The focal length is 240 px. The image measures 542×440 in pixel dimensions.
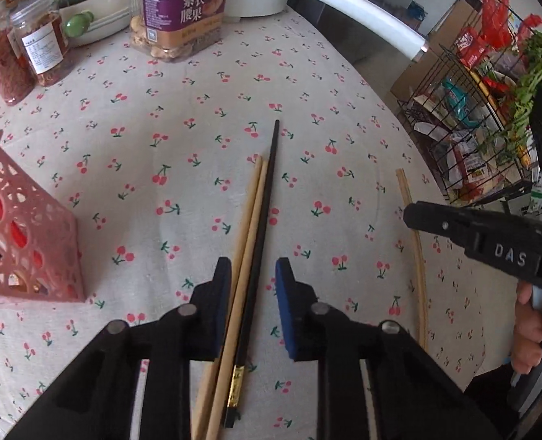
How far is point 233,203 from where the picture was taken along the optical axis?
0.548ft

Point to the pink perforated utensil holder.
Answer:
(21, 242)

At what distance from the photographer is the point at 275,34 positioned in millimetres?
257

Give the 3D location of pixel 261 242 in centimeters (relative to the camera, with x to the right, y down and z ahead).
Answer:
(-0.6, 1.6, 16.1)

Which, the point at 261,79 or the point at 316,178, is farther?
the point at 261,79

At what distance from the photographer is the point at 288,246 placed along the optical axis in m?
0.166

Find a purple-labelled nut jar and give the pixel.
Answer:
[181,8]

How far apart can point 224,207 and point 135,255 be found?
0.233 ft

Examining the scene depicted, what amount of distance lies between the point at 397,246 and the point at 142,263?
205mm

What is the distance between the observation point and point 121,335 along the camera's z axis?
6.0 centimetres

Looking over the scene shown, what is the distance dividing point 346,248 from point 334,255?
0.042 feet

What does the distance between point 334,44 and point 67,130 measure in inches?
27.61

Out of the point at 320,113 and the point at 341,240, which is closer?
the point at 341,240

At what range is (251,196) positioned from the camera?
6.72 inches

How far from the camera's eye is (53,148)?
137 mm

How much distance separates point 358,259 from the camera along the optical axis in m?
0.177

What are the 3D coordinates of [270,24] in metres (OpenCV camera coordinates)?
(0.006, -0.293, 0.264)

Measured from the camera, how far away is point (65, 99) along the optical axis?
0.151m

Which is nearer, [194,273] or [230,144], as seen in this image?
[194,273]

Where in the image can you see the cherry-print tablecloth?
(171, 127)
